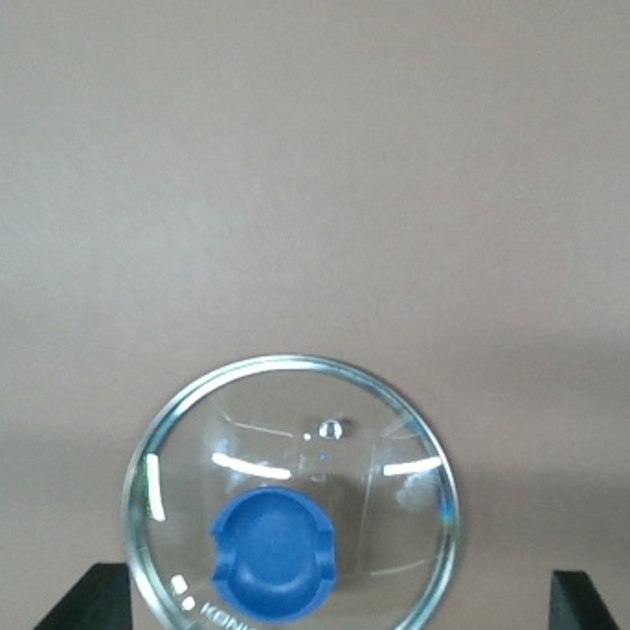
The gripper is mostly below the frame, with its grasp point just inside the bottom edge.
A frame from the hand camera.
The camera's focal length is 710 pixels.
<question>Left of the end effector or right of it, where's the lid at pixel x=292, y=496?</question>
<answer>left</answer>
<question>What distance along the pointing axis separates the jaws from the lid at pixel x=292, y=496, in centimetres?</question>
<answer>14.6 centimetres</answer>
